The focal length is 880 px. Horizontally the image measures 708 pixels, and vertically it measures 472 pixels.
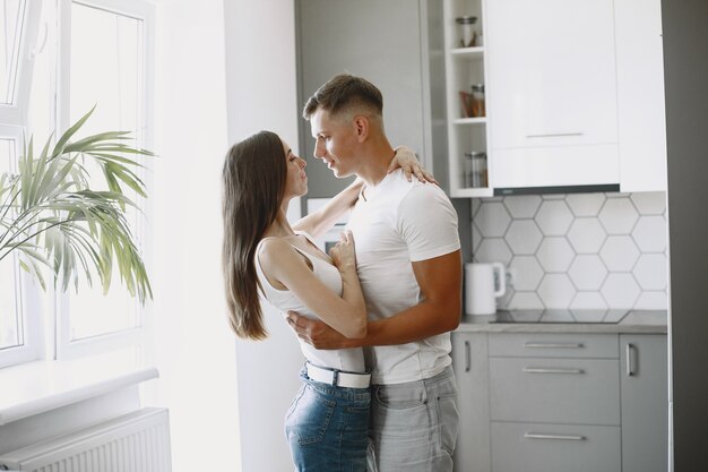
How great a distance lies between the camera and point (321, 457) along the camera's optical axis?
7.23ft

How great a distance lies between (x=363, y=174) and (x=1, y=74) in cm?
142

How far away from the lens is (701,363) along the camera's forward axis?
2609 mm

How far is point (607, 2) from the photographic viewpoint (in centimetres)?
380

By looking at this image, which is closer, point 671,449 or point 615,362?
point 671,449

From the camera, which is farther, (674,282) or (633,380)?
(633,380)

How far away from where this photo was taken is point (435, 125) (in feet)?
12.9

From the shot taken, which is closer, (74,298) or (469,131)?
(74,298)

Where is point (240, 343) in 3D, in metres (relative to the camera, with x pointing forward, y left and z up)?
(3.57, 0.46, -0.44)

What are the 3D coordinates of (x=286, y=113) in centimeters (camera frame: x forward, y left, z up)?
(399, 31, 56)

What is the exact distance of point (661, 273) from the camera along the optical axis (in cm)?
410

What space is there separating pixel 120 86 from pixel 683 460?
2.50m

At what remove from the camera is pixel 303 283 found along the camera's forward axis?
211 cm

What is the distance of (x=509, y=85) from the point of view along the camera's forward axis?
13.1 ft

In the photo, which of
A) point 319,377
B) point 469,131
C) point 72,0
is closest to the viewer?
point 319,377

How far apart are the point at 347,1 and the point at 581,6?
3.41 ft

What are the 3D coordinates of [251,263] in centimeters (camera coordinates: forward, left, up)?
(221, 26, -7)

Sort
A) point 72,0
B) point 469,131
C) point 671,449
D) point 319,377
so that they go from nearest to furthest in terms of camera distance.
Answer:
point 319,377 < point 671,449 < point 72,0 < point 469,131

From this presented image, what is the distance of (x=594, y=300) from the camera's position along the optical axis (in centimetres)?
421

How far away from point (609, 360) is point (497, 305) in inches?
29.9

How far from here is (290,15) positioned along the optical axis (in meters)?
4.05

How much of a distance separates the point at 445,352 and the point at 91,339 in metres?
1.67

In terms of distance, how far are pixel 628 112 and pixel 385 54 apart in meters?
1.09
